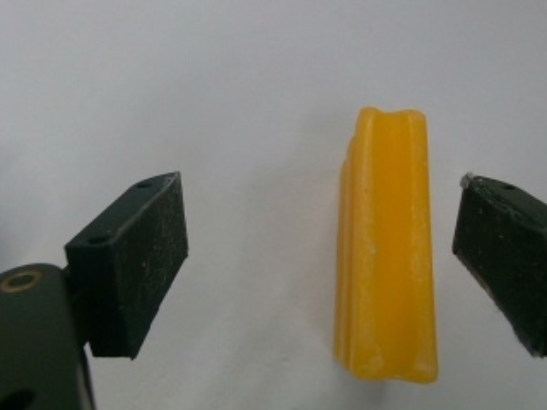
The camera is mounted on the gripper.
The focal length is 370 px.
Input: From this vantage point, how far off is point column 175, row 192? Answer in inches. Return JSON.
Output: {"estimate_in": 4.0}
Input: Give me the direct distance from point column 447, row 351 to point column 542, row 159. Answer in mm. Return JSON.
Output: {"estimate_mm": 133}
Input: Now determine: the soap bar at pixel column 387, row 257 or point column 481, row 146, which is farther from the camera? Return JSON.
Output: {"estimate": "point column 481, row 146"}
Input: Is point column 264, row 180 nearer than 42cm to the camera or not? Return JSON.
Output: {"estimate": true}
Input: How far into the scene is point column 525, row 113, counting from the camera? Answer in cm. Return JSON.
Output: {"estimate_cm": 22.8}
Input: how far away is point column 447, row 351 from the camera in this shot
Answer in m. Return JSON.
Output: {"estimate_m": 0.187}
